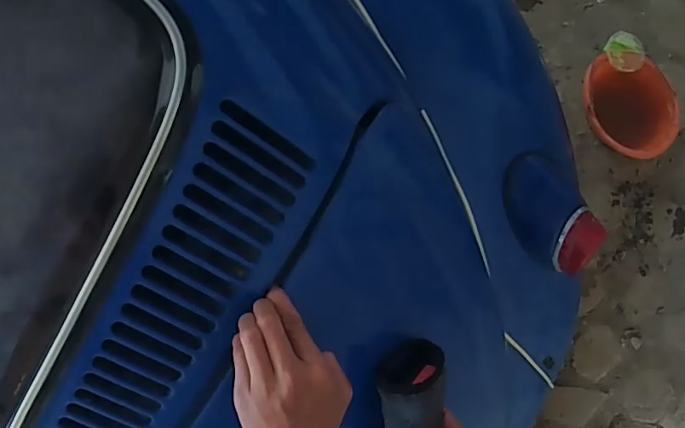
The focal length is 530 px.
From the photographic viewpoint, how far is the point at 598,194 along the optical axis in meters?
1.198

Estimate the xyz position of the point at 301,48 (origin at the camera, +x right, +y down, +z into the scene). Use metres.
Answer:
(-0.030, -0.143, 0.435)

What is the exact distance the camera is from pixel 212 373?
39.1 cm

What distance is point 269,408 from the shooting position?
0.355m

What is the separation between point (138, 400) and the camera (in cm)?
36.5

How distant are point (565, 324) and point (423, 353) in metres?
0.529

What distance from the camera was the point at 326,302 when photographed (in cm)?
44.7

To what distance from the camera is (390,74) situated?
532 mm

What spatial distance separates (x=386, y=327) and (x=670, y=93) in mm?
1024

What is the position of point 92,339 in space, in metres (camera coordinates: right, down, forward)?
(-0.179, 0.086, 0.337)

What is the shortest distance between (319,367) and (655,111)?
1103mm

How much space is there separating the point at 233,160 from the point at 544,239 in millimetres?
476

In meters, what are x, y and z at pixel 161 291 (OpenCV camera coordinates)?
(-0.129, 0.054, 0.357)

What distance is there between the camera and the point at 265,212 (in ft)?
1.312

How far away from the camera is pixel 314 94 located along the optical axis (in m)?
0.436

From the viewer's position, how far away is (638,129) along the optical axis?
107.0cm
